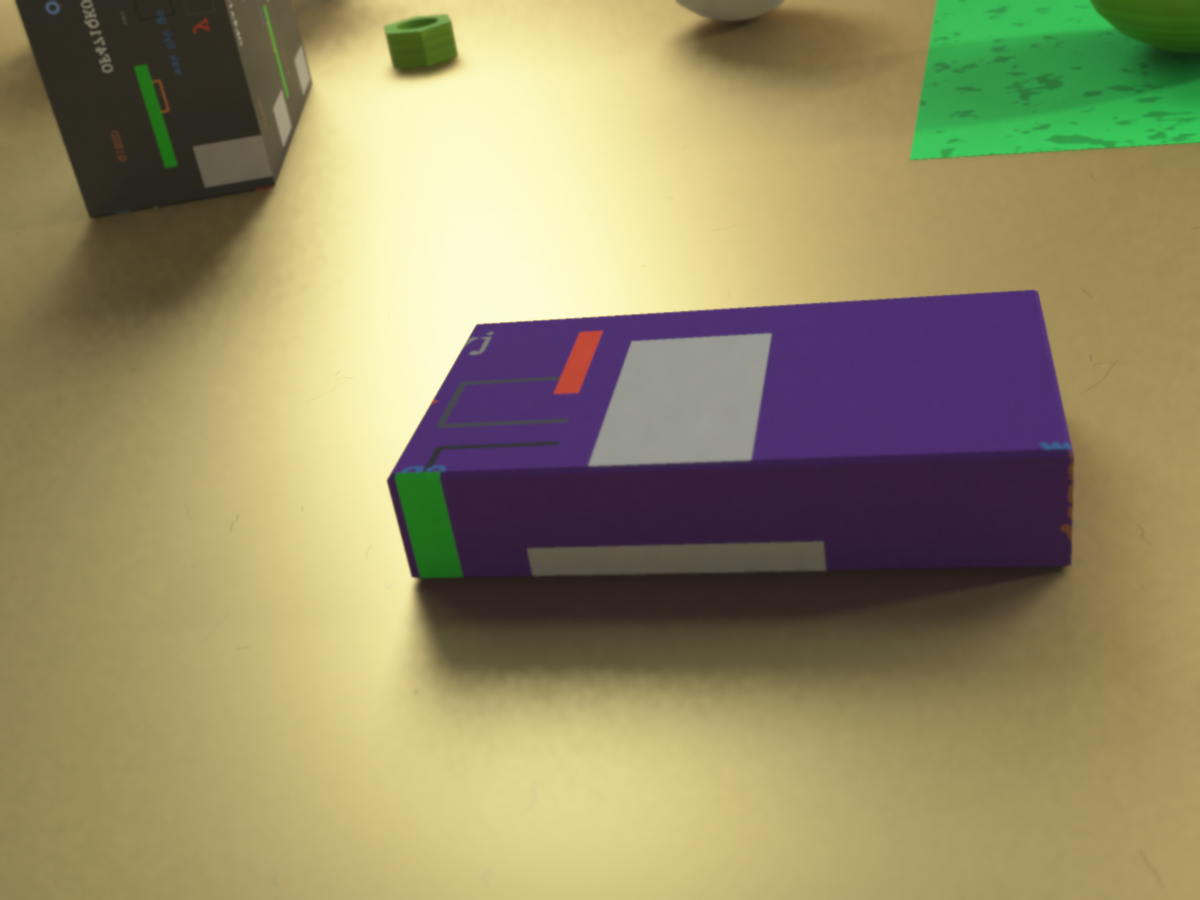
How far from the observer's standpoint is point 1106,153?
354 millimetres

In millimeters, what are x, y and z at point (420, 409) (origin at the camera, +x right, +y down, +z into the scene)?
(-37, -8, 286)

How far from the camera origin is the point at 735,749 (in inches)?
7.29

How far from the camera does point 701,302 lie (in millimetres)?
311

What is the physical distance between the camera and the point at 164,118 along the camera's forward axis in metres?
0.419

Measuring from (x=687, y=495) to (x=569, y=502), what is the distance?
0.019m

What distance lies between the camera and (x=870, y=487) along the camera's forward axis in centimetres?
20.7

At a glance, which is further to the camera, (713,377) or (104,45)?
(104,45)

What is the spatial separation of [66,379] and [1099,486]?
0.229m

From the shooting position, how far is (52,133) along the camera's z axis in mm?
536

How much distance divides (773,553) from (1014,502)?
0.120 feet

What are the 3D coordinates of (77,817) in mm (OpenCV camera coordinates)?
(-72, 51, 193)

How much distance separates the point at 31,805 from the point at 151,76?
27.4 cm

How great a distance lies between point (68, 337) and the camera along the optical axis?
1.145 feet

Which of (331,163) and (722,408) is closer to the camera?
(722,408)

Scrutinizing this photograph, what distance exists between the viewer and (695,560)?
0.219 metres

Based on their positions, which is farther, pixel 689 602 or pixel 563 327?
pixel 563 327

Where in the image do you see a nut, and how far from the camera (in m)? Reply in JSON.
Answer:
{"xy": [421, 41], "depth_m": 0.535}
